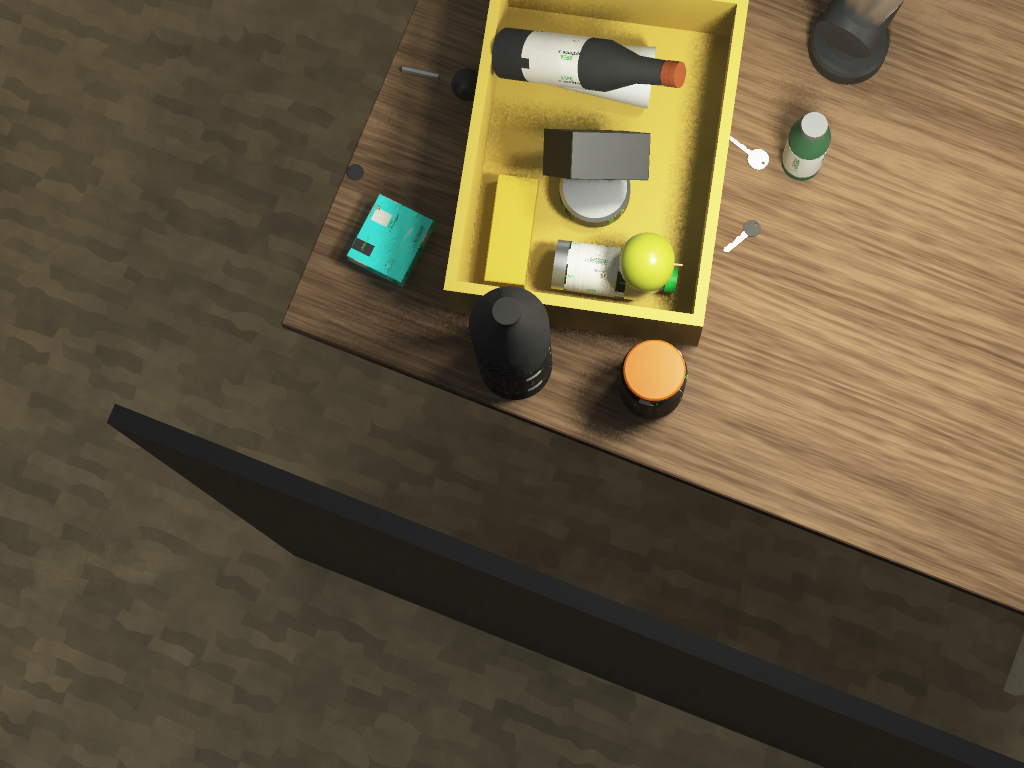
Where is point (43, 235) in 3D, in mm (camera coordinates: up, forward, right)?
(241, 3532, -759)

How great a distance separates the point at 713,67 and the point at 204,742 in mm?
1393

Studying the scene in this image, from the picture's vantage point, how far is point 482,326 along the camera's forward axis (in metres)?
2.349

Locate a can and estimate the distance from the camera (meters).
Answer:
[594, 200], 2.598 meters

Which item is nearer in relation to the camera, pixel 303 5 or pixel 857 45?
pixel 857 45

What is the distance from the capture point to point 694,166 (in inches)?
103.84

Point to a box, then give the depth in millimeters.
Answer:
(596, 154), 2497 millimeters

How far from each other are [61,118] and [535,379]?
1374 millimetres

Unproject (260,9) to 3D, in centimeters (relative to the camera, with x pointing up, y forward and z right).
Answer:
(61.6, 358.6, -41.4)

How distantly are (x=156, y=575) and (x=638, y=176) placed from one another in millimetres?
1273

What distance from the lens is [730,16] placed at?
2595mm

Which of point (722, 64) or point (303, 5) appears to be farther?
point (303, 5)

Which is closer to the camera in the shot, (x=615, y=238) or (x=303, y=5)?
(x=615, y=238)

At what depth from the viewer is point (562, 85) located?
252.6 cm

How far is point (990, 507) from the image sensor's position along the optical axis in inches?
100.73

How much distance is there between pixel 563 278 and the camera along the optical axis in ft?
8.423

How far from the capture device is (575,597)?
2.037m

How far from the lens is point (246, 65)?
140.56 inches

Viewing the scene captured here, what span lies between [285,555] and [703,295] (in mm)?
1163
